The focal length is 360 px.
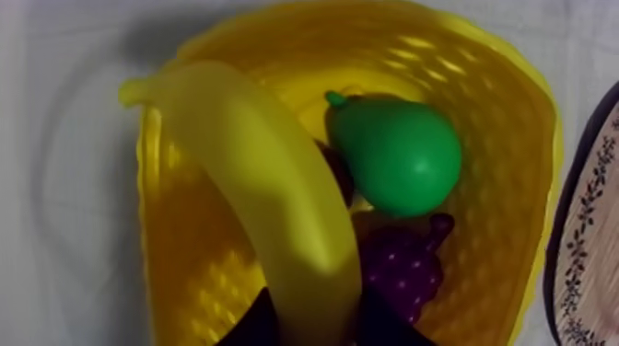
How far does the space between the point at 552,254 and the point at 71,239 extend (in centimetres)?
45.3

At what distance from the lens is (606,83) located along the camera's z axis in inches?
8.48

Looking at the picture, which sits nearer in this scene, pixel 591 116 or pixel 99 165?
pixel 591 116

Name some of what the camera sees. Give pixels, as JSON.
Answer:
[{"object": "green pear", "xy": [401, 152]}, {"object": "woven yellow basket", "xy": [497, 110]}, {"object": "toy banana", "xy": [266, 202]}]

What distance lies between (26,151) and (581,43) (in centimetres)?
53.4

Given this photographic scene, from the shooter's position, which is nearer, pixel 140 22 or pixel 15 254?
pixel 140 22

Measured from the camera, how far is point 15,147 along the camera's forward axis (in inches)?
11.28

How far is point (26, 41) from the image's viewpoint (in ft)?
0.856

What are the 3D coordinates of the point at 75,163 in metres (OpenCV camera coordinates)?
(-0.218, -0.012, 0.281)

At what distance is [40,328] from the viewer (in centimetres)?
33.2

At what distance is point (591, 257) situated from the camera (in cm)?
22.3

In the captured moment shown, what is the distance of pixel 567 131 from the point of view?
0.231 m

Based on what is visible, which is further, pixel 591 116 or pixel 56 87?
pixel 56 87

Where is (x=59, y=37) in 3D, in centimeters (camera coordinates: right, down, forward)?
(-23.6, -13.2, 25.7)

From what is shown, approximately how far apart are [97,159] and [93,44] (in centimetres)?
10.4

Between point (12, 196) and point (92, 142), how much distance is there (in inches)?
5.85

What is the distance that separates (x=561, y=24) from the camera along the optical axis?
0.710 ft

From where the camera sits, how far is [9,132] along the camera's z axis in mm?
283
